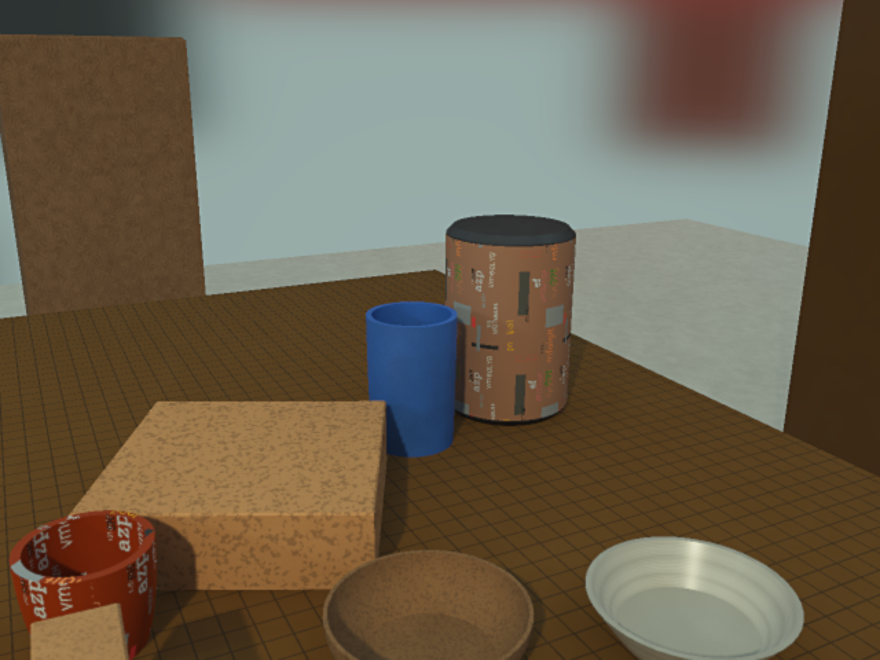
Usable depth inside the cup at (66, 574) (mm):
38
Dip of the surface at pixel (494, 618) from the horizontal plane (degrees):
48
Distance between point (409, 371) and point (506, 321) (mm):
66
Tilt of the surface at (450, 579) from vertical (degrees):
27
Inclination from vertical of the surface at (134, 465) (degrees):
90
